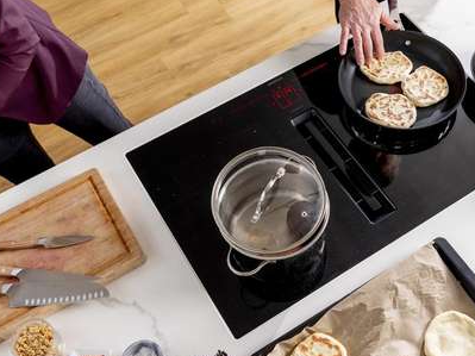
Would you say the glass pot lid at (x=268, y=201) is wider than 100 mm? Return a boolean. True
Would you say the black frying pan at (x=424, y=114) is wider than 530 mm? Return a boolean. False
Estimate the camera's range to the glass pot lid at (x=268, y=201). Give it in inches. Looks like 49.7 in.
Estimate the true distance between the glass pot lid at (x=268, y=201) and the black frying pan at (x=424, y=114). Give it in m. About 0.416 m.
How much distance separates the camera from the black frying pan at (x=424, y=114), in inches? 55.6 in.
